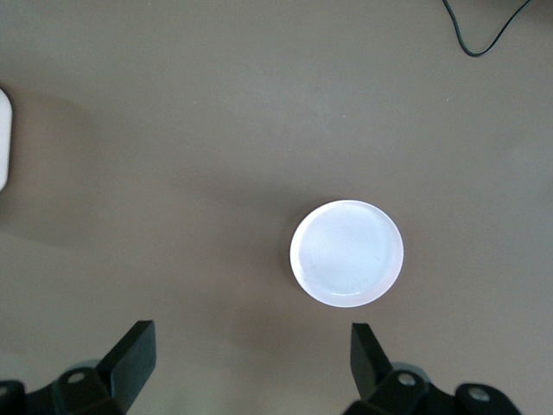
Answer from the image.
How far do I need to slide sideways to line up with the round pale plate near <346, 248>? 12.9 centimetres right
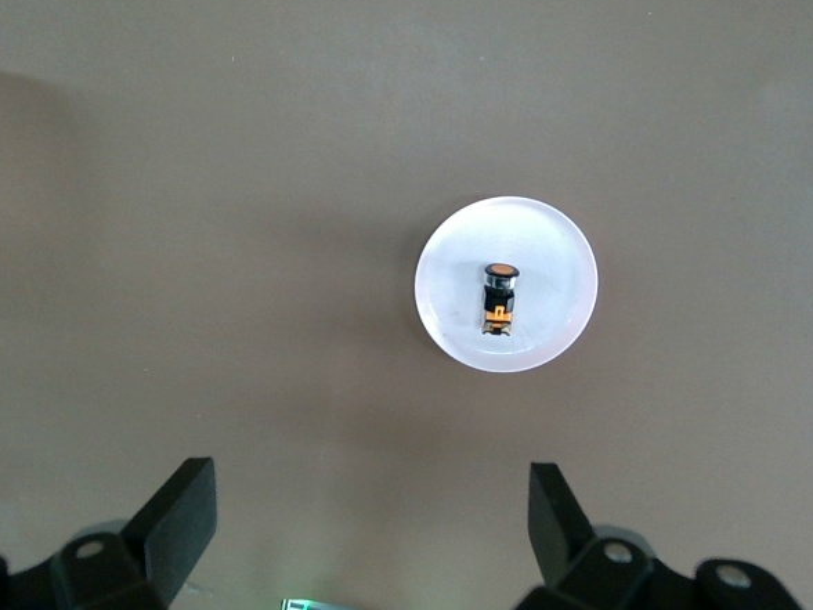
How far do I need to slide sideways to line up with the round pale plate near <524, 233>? 12.8 centimetres right
